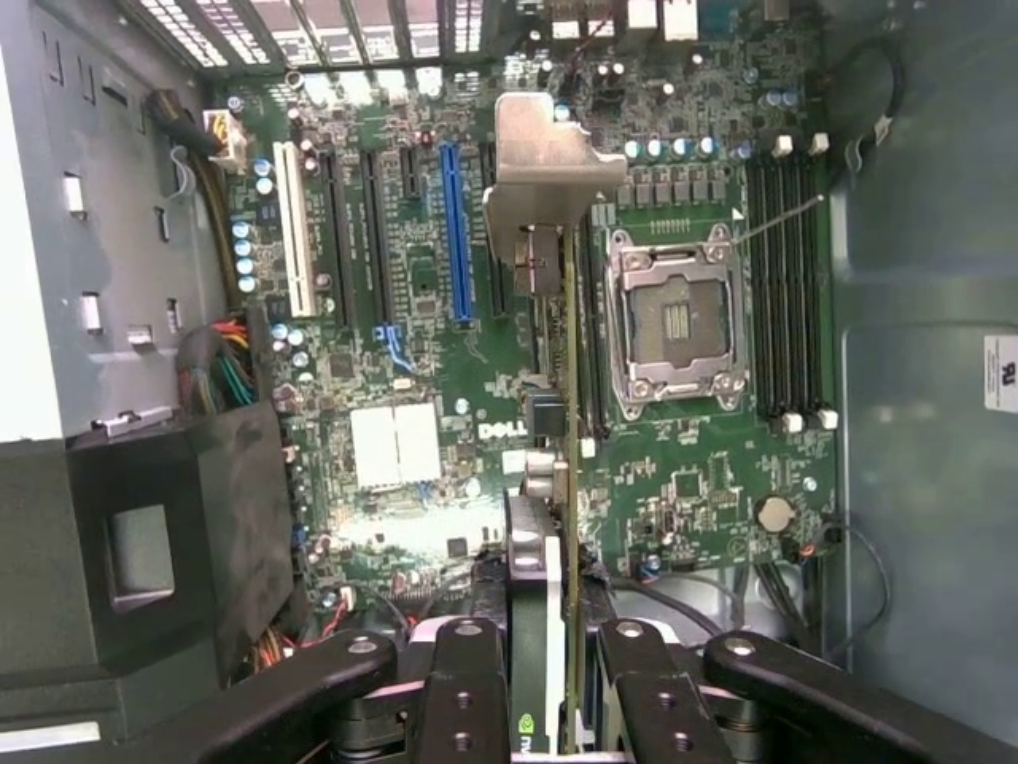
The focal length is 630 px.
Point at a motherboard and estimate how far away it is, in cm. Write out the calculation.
Location: (404, 362)
Opposite edges: (268, 351), (830, 277)
Apparent size = sqrt((830 - 268)^2 + (351 - 277)^2) = 567 px
True size: about 30.7 cm
Depth = focal length * true size / apparent size = 630 * 30.7 / 567 = 34.1 cm
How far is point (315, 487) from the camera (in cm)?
33.8
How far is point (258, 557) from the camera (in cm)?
27.0
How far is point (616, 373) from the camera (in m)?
0.343
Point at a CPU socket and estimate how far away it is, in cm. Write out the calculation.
Location: (676, 317)
Opposite edges: (671, 245), (681, 398)
Apparent size = sqrt((681 - 671)^2 + (398 - 245)^2) = 153 px
True size: about 8.3 cm
Depth = focal length * true size / apparent size = 630 * 8.3 / 153 = 34.2 cm
